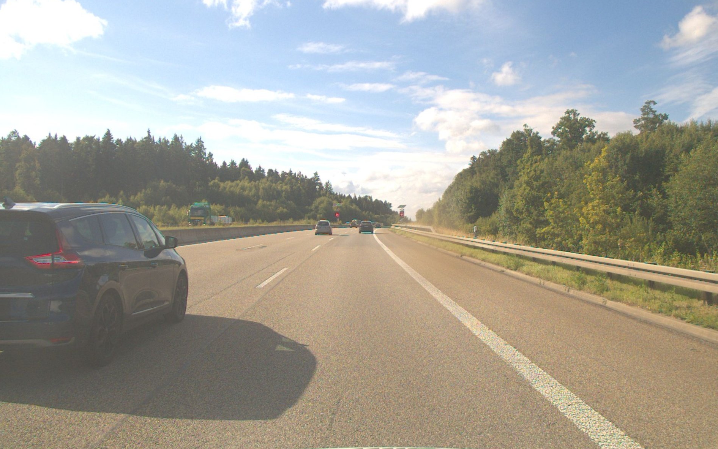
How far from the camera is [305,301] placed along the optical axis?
37.5 ft

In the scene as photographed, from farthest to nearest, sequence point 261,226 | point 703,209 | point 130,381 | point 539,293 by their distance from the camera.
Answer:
point 261,226 > point 703,209 > point 539,293 > point 130,381

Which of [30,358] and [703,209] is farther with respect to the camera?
[703,209]

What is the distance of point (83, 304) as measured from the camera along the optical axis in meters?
5.65

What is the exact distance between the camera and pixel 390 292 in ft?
43.5

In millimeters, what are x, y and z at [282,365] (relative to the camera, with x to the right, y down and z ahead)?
(-798, 1404, 6427)

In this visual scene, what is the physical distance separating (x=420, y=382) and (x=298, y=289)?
7.85 metres

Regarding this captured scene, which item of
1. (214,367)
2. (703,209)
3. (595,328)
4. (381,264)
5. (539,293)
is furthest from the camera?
(703,209)

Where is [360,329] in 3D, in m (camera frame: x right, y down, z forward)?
(0.02, 1.41, 8.64)

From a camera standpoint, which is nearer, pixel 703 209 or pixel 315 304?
pixel 315 304

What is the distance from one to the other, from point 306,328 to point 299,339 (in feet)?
2.76

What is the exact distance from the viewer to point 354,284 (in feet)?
48.0

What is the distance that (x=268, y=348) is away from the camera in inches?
286

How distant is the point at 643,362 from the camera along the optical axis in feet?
22.2

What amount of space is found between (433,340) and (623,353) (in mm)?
2283

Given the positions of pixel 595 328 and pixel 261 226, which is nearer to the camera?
pixel 595 328

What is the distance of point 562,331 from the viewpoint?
341 inches

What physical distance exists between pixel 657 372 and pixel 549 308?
188 inches

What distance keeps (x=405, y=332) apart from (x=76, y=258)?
171 inches

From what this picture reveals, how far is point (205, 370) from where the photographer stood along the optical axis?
20.3ft

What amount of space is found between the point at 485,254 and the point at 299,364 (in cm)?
1956

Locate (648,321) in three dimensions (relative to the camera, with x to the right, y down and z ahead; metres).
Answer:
(4.53, 1.44, 9.56)

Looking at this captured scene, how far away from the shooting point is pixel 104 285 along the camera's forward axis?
20.0 ft
